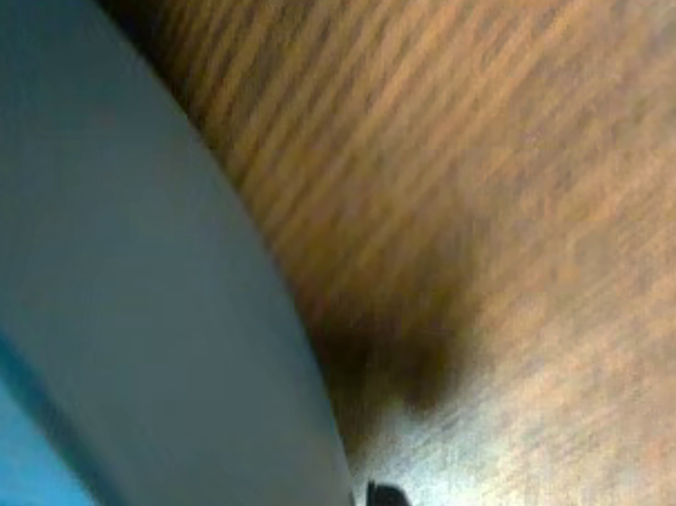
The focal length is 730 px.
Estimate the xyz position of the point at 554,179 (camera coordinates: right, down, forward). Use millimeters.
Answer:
(23, -8, 77)

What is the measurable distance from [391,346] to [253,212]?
2.5 cm

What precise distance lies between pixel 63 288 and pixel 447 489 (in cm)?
7.1

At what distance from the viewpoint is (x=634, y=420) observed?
0.290 ft

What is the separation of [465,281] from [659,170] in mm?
25

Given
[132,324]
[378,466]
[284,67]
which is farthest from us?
[378,466]

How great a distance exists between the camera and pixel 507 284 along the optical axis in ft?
0.28

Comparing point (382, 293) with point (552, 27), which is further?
point (382, 293)

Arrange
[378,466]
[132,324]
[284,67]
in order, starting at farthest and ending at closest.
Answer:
[378,466] > [284,67] > [132,324]

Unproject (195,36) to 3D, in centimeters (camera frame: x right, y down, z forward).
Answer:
(-1.6, -2.5, 8.2)

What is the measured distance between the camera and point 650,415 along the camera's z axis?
87mm

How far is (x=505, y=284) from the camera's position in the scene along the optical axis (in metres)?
0.09

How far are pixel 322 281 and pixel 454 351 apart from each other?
0.75 inches

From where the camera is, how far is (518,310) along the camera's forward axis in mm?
86

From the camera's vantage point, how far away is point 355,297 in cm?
9.3

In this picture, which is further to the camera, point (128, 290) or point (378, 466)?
point (378, 466)

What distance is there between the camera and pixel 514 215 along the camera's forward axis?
80 millimetres

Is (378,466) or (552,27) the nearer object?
(552,27)

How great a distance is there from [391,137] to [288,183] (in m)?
0.01

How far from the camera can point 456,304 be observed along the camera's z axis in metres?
0.09

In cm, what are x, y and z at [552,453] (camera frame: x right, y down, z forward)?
(2.8, 2.6, 9.5)

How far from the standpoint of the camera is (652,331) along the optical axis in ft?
0.27
